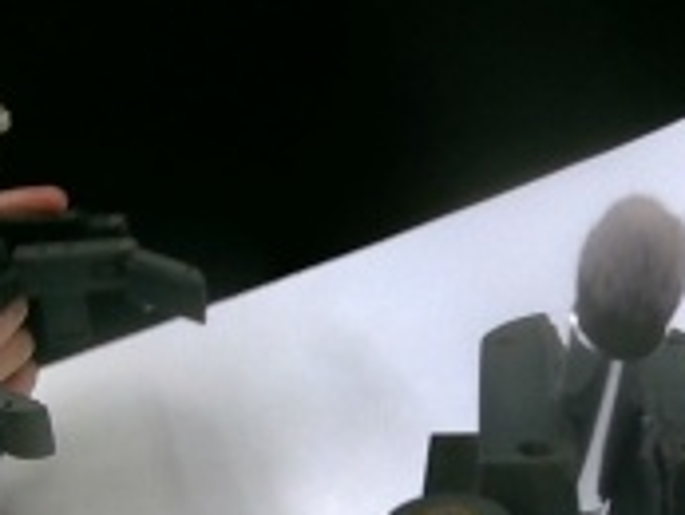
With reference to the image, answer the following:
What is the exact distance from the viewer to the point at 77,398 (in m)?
0.54

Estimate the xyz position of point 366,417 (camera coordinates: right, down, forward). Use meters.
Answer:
(0.013, 0.080, 0.429)

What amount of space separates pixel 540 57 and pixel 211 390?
68.9 centimetres

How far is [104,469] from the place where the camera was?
18.31 inches

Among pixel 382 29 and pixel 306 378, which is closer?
pixel 306 378

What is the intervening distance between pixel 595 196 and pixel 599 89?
559 mm

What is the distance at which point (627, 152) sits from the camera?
0.59 m

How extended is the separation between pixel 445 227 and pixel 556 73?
53.9 centimetres

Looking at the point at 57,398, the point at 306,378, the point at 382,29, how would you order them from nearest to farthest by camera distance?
1. the point at 306,378
2. the point at 57,398
3. the point at 382,29

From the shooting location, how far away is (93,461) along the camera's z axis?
1.553ft

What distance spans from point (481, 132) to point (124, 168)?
1.322 feet

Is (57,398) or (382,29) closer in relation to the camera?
(57,398)

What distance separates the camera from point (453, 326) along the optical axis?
473 mm

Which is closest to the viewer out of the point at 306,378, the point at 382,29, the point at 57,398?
the point at 306,378

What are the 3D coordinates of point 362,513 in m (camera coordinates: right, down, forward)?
(0.009, 0.111, 0.371)

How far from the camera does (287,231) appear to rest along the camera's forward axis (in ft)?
3.45

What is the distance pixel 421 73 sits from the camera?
1012mm

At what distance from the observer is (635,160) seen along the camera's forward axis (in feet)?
1.88

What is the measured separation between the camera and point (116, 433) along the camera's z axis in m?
0.49

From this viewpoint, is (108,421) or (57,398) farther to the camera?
(57,398)

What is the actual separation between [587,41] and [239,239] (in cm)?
47.8

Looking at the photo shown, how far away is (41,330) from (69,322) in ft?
0.04

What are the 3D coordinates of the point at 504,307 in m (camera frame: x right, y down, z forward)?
(0.091, 0.027, 0.473)
